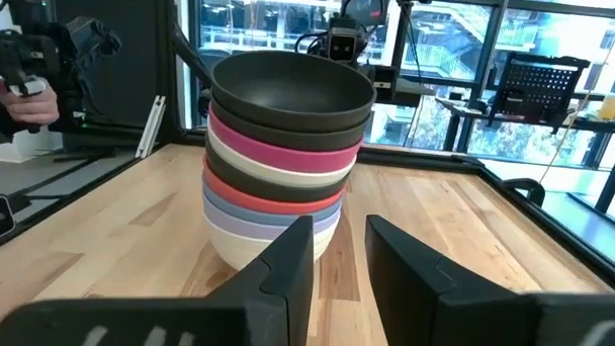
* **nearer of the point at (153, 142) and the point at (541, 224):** the point at (541, 224)
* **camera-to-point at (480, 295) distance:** 0.06 m
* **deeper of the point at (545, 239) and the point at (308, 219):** the point at (545, 239)
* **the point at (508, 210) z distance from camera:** 0.59 m
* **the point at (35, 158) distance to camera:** 2.75 m
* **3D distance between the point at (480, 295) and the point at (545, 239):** 0.57 m
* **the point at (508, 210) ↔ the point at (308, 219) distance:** 0.62 m
